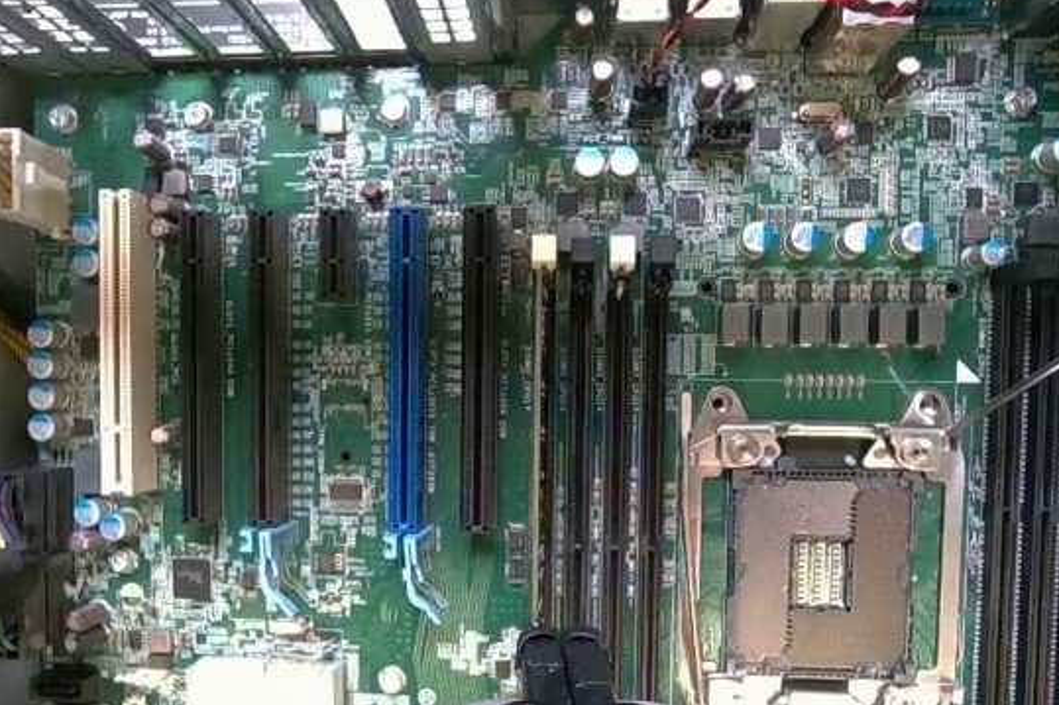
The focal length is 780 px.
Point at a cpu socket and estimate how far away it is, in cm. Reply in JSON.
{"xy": [824, 554], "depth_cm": 21.4}
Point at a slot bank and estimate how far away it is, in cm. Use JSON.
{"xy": [602, 444], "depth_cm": 21.8}
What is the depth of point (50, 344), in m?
0.224
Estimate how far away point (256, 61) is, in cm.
21.9
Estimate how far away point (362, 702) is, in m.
0.229
